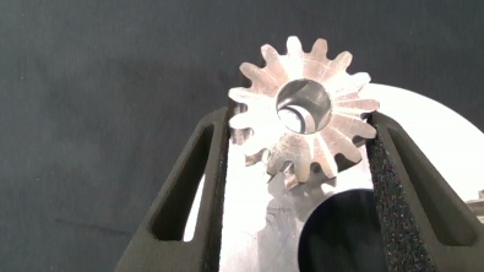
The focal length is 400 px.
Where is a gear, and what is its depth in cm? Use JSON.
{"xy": [303, 117], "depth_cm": 12.6}
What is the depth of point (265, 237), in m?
0.151
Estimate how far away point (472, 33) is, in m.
0.180
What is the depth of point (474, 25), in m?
0.181
